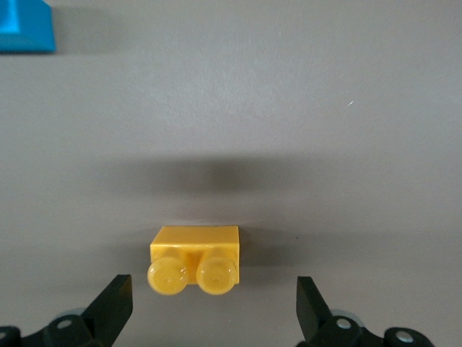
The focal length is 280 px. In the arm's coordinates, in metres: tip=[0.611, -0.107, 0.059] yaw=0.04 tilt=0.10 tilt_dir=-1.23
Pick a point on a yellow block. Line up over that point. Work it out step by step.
Yellow block: at (199, 256)
Spot straight below the gripper: (216, 266)
Offset right in the picture: about -0.012 m
Offset up in the picture: about -0.001 m
Picture right, in the arm's axes = (cos(yaw), sin(yaw)) = (cos(0.04), sin(0.04)) = (0.999, 0.040)
Picture up, in the arm's axes = (-sin(yaw), cos(yaw)) = (-0.040, 0.999)
Move = offset right * picture right + offset up * picture up = -0.012 * (0.999, 0.040) + (-0.001) * (-0.040, 0.999) = (-0.012, -0.001) m
Target = tip + move = (0.611, -0.107) + (-0.012, -0.001) = (0.599, -0.108) m
Length of the move = sqrt((-0.012)^2 + (-0.001)^2) = 0.012 m
Lined up before moving (within 0.02 m)? 0.012 < 0.02, so yes
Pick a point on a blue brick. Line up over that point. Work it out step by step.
Blue brick: at (26, 24)
Spot straight below the gripper: (216, 266)
Offset right in the picture: about -0.114 m
Offset up in the picture: about 0.155 m
Picture right, in the arm's axes = (cos(yaw), sin(yaw)) = (cos(0.04), sin(0.04)) = (0.999, 0.040)
Picture up, in the arm's axes = (-sin(yaw), cos(yaw)) = (-0.040, 0.999)
Move = offset right * picture right + offset up * picture up = -0.114 * (0.999, 0.040) + 0.155 * (-0.040, 0.999) = (-0.120, 0.150) m
Target = tip + move = (0.611, -0.107) + (-0.120, 0.150) = (0.491, 0.043) m
Length of the move = sqrt((-0.120)^2 + 0.150^2) = 0.192 m
Lined up before moving (within 0.02 m)? 0.192 >= 0.02, so no
